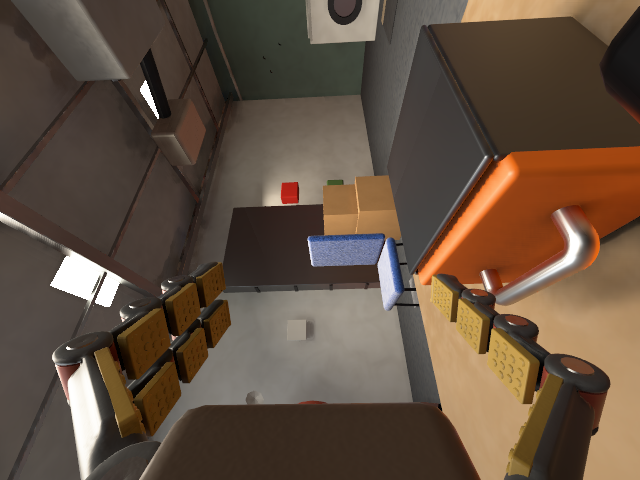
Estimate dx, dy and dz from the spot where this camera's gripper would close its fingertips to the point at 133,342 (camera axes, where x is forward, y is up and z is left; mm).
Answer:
(-75, -3, 70)

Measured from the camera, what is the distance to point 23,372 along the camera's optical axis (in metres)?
2.127

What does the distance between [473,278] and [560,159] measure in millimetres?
161

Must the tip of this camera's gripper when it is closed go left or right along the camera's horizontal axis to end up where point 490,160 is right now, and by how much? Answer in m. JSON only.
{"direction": "right", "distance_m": 0.097}

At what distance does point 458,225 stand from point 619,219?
0.107 meters

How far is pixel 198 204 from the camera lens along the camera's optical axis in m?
4.653

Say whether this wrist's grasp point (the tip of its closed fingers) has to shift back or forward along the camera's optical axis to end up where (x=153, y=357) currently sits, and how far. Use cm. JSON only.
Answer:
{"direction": "back", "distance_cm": 6.5}

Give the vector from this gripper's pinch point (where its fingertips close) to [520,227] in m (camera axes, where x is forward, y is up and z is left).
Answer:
(0.027, 0.042, -0.145)

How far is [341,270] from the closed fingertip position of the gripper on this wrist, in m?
3.518

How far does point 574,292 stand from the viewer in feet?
0.814

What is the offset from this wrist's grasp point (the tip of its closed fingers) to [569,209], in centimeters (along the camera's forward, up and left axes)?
(0.4, 5.3, -15.9)

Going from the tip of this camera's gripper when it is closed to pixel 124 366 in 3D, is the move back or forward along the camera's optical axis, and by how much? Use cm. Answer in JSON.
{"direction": "back", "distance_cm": 7.5}

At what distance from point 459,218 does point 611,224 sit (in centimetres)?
10.6

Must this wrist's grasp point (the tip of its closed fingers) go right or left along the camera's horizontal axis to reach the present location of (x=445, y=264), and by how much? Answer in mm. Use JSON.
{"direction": "right", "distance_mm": 115}

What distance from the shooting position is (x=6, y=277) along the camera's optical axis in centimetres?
203.8

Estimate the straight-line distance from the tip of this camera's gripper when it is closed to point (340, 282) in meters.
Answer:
3.448

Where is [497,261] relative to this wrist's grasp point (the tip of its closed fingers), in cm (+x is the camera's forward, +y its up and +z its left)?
(7.8, 1.2, -16.3)

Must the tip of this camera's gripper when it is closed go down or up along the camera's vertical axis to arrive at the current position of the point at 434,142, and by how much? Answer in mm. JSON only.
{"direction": "up", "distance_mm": 117}

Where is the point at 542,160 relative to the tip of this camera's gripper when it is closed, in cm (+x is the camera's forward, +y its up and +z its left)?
(-1.7, 7.8, -12.3)

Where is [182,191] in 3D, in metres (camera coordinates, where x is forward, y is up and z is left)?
(4.603, 0.865, 2.451)
